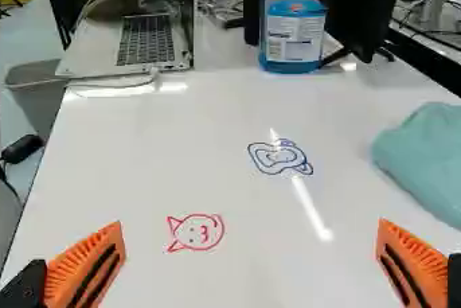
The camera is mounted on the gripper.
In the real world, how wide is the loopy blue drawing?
roughly 66 millimeters
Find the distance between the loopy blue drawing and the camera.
382 millimeters or so.
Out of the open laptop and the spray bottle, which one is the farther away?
The open laptop, it's more distant.
